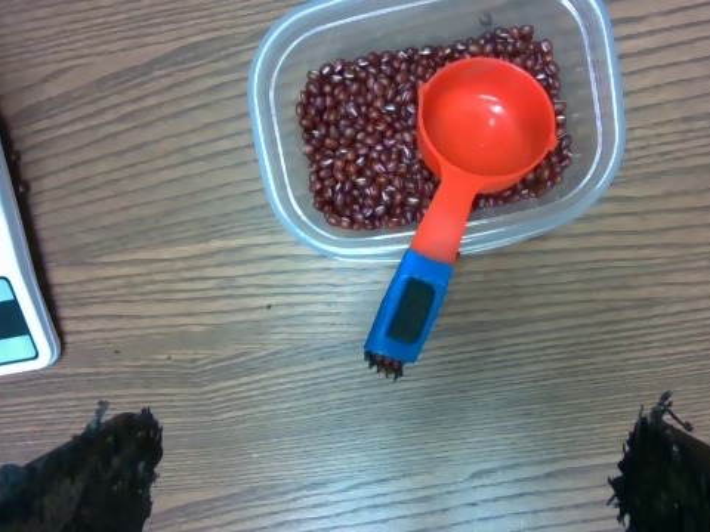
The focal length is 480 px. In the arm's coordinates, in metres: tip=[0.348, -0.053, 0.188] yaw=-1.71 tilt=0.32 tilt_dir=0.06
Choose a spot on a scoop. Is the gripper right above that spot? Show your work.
Scoop: pixel (487, 139)
Spot straight below the gripper: (414, 317)
Gap right in the image ~ 0.033 m
Gap up in the image ~ 0.079 m
Image right, in the arm's axes = (cos(yaw), sin(yaw)) = (cos(-1.71), sin(-1.71)) = (-0.139, -0.990)
Image up, in the arm's axes = (-sin(yaw), cos(yaw)) = (0.990, -0.139)
Move = gap right * image right + gap up * image up = 0.033 * (-0.139, -0.990) + 0.079 * (0.990, -0.139) = (0.074, -0.044) m
New position = tip + move = (0.348, -0.053) + (0.074, -0.044) = (0.422, -0.097) m
Length of the move = sqrt(0.074**2 + (-0.044)**2) = 0.086 m
Lined up (within 0.02 m)? 0.086 >= 0.02, so no
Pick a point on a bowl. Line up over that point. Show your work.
Bowl: pixel (330, 30)
Spot straight below the gripper: (414, 317)
Gap right in the image ~ -0.041 m
Gap up in the image ~ 0.126 m
Image right, in the arm's axes = (cos(yaw), sin(yaw)) = (cos(-1.71), sin(-1.71)) = (-0.139, -0.990)
Image up, in the arm's axes = (-sin(yaw), cos(yaw)) = (0.990, -0.139)
Move = gap right * image right + gap up * image up = -0.041 * (-0.139, -0.990) + 0.126 * (0.990, -0.139) = (0.130, 0.023) m
New position = tip + move = (0.348, -0.053) + (0.130, 0.023) = (0.478, -0.030) m
Length of the move = sqrt(0.130**2 + 0.023**2) = 0.132 m
Lined up before moving (within 0.02 m)? 0.132 >= 0.02, so no
